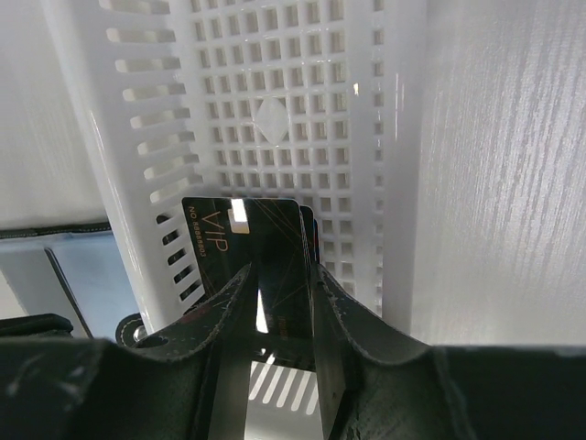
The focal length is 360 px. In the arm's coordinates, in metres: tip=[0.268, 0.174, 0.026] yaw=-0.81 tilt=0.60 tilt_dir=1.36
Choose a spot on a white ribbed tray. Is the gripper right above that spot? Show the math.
White ribbed tray: at (239, 98)
Where the gripper would land: (284, 271)
Gap right in the picture: about -0.021 m
Gap up in the picture: about 0.067 m
Picture right, in the arm's axes = (cos(yaw), sin(yaw)) = (cos(-0.81), sin(-0.81)) = (0.689, -0.724)
Picture up, in the arm's axes = (-sin(yaw), cos(yaw)) = (0.724, 0.689)
Move = gap right * picture right + gap up * picture up = -0.021 * (0.689, -0.724) + 0.067 * (0.724, 0.689) = (0.034, 0.061) m
New position = tip + move = (0.268, 0.174) + (0.034, 0.061) = (0.302, 0.235) m
Length of the move = sqrt(0.034^2 + 0.061^2) = 0.070 m
Lined up (within 0.02 m)? 0.070 >= 0.02, so no
